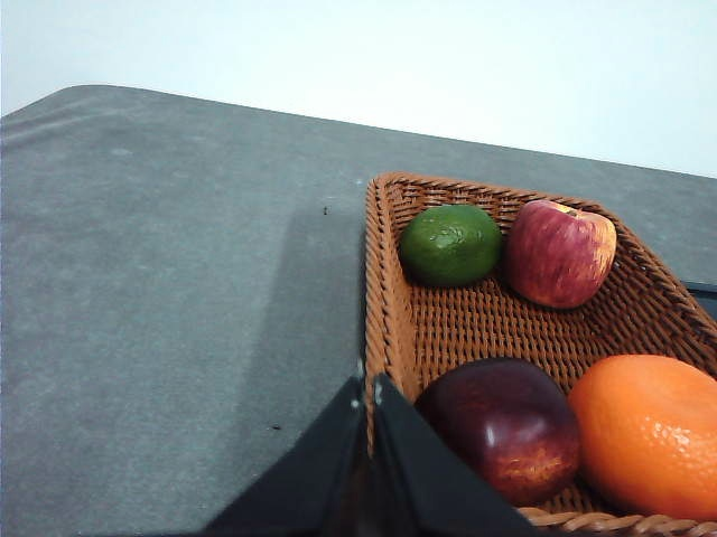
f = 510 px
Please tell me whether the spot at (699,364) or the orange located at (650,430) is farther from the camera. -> spot at (699,364)
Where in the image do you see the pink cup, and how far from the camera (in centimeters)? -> Not visible.
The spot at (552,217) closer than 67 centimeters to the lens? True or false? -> True.
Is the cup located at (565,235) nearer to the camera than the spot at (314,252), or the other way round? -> Not found.
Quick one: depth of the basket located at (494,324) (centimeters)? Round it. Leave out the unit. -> 34
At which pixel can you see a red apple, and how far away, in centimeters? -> (558,253), 33 centimeters
